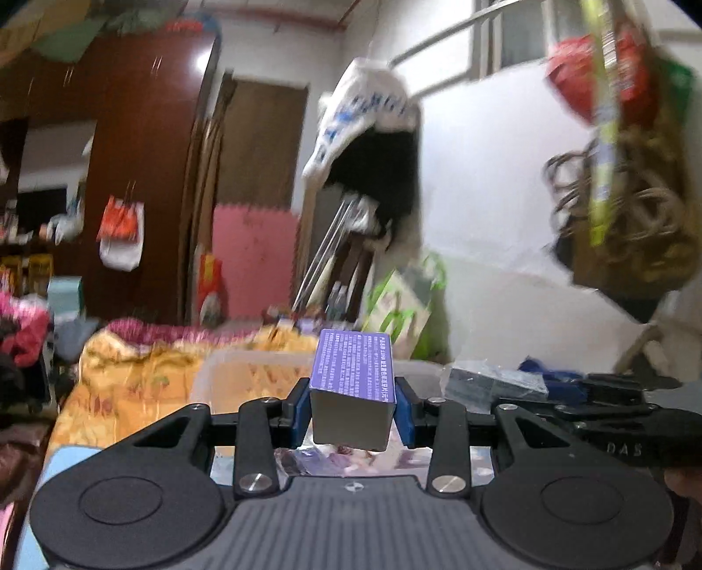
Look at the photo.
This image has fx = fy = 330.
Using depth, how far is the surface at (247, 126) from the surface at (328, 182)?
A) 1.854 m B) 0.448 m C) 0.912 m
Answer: A)
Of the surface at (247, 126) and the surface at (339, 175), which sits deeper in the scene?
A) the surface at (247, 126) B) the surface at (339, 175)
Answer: A)
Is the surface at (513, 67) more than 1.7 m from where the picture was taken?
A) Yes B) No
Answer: B)
